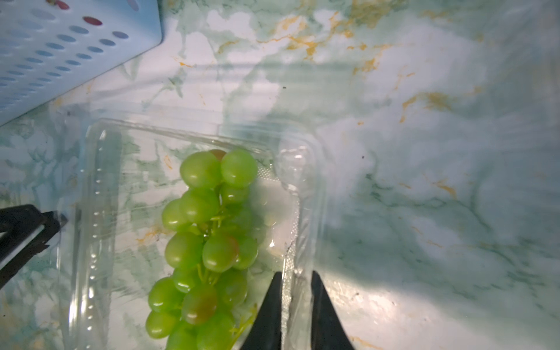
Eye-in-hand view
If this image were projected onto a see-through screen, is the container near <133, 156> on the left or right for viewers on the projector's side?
left
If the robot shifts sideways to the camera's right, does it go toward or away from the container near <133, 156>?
away from
